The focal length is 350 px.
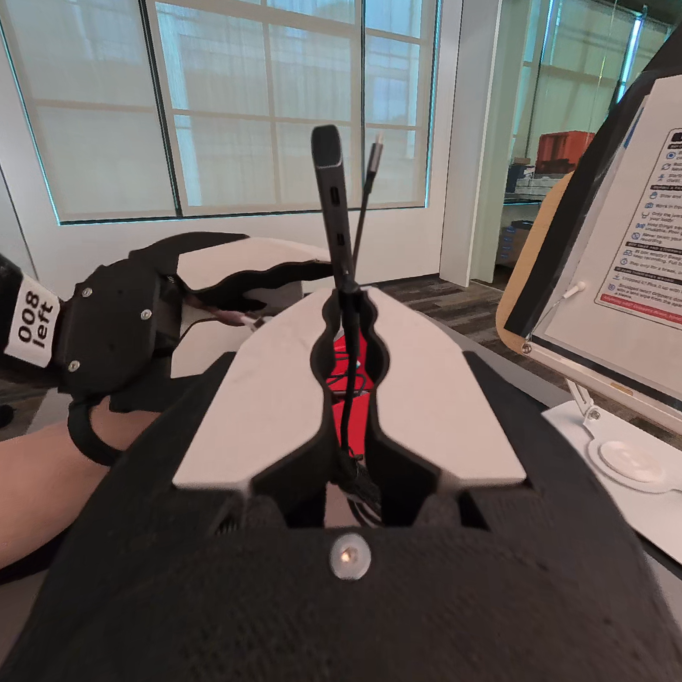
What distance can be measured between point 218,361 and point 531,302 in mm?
432

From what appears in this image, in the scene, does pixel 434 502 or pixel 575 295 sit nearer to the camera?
pixel 434 502

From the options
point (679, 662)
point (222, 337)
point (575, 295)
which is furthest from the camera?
point (575, 295)

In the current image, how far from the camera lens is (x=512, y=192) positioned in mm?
3261

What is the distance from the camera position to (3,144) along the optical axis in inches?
79.48

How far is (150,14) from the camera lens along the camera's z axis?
6.830 feet

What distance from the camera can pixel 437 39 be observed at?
109.82 inches

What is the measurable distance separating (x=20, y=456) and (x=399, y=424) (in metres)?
0.336

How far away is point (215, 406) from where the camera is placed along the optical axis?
8.2cm

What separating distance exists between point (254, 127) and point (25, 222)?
159.8 centimetres

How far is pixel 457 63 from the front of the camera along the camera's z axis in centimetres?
290.1

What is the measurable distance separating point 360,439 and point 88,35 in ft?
9.603

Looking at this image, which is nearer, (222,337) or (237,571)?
(237,571)

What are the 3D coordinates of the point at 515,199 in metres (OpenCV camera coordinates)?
(1.766, -1.421, 3.343)

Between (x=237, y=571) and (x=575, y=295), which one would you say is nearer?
(x=237, y=571)

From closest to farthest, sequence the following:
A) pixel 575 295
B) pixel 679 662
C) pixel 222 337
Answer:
pixel 679 662 → pixel 222 337 → pixel 575 295

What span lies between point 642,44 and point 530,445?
6.359m

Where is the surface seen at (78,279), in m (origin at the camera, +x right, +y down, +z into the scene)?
(-1.763, -0.426, 2.440)

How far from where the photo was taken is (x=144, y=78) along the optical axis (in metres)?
2.195

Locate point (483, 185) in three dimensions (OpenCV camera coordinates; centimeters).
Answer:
(143.4, -155.3, 331.7)

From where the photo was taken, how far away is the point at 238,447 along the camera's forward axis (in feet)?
0.240

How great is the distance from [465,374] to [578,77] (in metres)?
5.395

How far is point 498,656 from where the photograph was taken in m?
0.044
